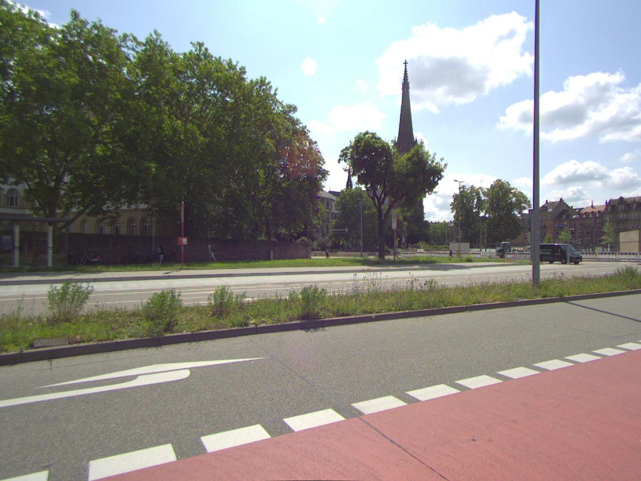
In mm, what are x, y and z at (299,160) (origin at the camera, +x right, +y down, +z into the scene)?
(-2459, -9061, 46744)

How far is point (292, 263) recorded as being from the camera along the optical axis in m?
24.7

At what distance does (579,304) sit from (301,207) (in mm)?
36938

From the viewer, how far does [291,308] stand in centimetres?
755

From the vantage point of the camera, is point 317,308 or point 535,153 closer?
point 317,308

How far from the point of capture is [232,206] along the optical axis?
38.3 metres

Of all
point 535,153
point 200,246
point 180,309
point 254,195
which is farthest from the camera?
point 254,195

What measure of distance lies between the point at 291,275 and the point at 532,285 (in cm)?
1108

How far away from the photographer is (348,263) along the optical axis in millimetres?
25849

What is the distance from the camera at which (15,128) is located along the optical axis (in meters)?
20.2

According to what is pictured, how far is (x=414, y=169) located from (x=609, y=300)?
23362 mm

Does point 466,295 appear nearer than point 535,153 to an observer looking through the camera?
Yes

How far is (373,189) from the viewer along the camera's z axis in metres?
35.6

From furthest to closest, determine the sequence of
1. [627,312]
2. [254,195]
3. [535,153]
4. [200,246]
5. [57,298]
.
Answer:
[254,195] > [200,246] > [535,153] > [627,312] > [57,298]

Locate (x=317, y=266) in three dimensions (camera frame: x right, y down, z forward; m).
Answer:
(-0.20, 1.47, 22.93)

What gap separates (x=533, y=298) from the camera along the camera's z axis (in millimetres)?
10229

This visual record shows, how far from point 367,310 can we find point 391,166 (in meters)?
26.9

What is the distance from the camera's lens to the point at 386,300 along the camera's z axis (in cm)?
846

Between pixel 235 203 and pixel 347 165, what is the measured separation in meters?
12.2

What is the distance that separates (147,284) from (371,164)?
75.0 feet

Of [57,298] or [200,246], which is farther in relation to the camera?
[200,246]

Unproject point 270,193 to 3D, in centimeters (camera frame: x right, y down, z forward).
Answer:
(-539, -491, 4234)

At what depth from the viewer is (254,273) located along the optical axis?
2025cm
